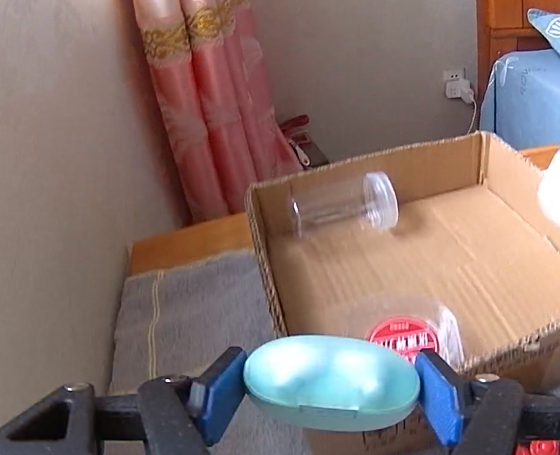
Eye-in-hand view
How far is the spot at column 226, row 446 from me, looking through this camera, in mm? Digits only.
279
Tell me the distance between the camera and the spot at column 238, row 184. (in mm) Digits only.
791
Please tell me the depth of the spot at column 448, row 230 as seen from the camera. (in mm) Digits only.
402
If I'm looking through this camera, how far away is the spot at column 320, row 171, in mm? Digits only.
416
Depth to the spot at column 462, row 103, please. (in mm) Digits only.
1478
